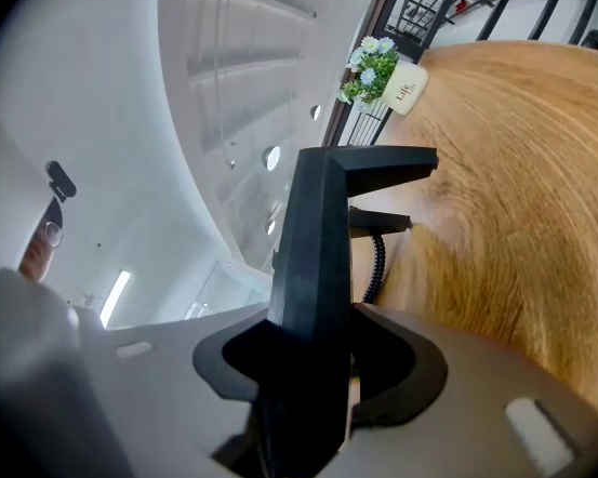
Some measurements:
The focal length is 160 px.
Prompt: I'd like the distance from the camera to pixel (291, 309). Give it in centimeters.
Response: 8.8cm

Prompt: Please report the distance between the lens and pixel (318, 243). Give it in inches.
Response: 3.9in

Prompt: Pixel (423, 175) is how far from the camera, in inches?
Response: 4.6in

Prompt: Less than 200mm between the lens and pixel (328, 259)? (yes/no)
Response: Yes

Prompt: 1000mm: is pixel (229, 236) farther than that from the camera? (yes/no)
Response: Yes

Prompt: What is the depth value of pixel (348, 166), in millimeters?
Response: 113mm

